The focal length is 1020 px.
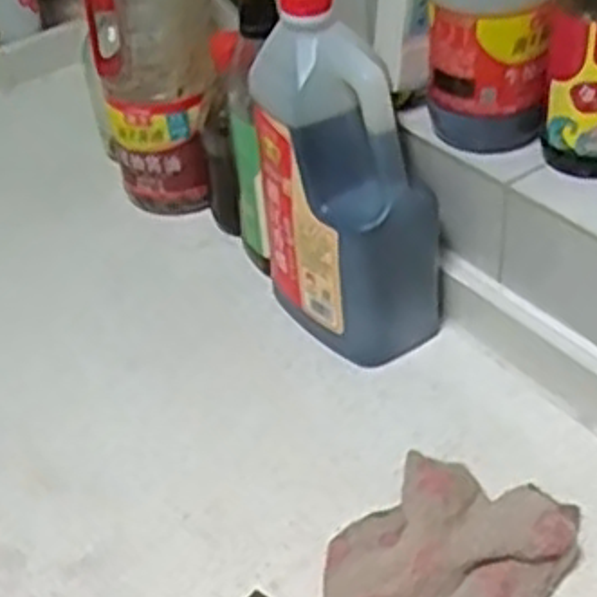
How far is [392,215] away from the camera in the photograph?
71.0 cm

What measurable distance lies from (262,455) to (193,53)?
38.8 centimetres

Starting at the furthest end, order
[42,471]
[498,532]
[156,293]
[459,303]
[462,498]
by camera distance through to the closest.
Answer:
[156,293], [459,303], [42,471], [462,498], [498,532]

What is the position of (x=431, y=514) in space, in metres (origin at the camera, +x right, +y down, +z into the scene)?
(0.082, 0.133, 0.626)

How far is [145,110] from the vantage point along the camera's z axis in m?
0.913

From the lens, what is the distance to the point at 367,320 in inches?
29.81

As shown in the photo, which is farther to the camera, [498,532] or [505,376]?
[505,376]

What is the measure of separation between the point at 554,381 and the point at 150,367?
311 mm

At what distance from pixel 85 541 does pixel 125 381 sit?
16.2cm

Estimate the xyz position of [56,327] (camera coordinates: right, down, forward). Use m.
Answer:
(-0.207, 0.025, 0.868)

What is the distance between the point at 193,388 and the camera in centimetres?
78.1

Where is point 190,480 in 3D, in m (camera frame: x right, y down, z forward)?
(-0.075, 0.127, 0.704)

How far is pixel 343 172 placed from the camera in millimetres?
722

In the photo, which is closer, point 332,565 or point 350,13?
point 332,565

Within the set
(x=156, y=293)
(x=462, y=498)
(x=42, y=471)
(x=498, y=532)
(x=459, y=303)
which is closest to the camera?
(x=498, y=532)

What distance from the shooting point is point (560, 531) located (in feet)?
1.968

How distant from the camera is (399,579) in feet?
1.945

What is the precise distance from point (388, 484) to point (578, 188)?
0.241 meters

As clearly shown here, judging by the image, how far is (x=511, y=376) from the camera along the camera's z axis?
2.479 ft

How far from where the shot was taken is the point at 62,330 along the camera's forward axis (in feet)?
2.832

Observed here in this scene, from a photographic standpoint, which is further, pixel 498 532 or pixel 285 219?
pixel 285 219

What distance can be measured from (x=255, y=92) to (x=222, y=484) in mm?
277

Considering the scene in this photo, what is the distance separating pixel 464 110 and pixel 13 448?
40.5 centimetres
